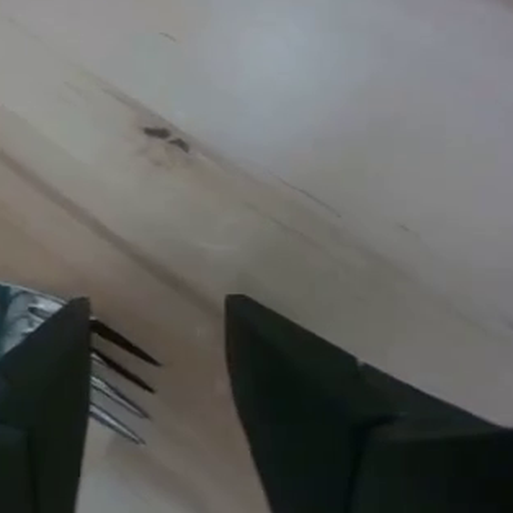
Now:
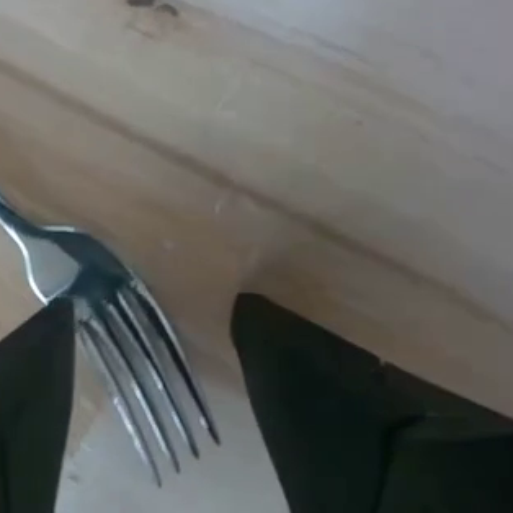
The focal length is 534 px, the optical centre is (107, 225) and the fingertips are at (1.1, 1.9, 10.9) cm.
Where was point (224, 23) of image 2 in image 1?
[230, 167]
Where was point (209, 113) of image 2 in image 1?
[205, 245]
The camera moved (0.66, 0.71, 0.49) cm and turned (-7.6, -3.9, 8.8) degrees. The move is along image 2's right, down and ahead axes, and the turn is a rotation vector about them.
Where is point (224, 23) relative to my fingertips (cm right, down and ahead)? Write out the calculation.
In image 1: (230, 167)
Lens distortion: small
Without the rotation = (230, 167) rotated by (7.6, 3.9, -8.8) degrees = (256, 70)
Disparity in y = 70 - 23 = 47 px
Pixels from centre = 70 - 225 = -155 px
Depth = (focal length * move down - pixels from centre * move ahead) / disparity = (534 * 0.71 - (-155) * 0.49) / 47 = (379.14 - (-75.95)) / 47 = 455.09 / 47 = 9.7 cm
Right of the camera = (x - centre x) * depth / focal length = (224 - 107) * 9.7 / 534 = 2.1 cm
Down from the camera = (y - centre y) * depth / focal length = (23 - 225) * 9.7 / 534 = -3.7 cm
Offset = (right, down, depth) - fingertips = (2.1, -3.7, 9.7) - (1.1, 1.9, 10.9) = (1.0, -5.6, -1.2) cm
Is that point where the fingertips would close? no
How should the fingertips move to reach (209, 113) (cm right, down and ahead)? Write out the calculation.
In image 1: (205, 245)
Lens distortion: small
Without the rotation = (205, 245) rotated by (7.6, 3.9, -8.8) degrees = (240, 156)
Disparity in y = 156 - 113 = 43 px
Pixels from centre = 156 - 225 = -69 px
Depth = (focal length * move down - pixels from centre * move ahead) / disparity = (534 * 0.71 - (-69) * 0.49) / 43 = (379.14 - (-33.81)) / 43 = 412.95 / 43 = 9.6 cm
Right of the camera = (x - centre x) * depth / focal length = (209 - 107) * 9.6 / 534 = 1.8 cm
Down from the camera = (y - centre y) * depth / focal length = (113 - 225) * 9.6 / 534 = -2.0 cm
Offset = (right, down, depth) - fingertips = (1.8, -2.0, 9.6) - (1.1, 1.9, 10.9) = (0.7, -3.9, -1.3) cm
Is that point where the fingertips would close? no
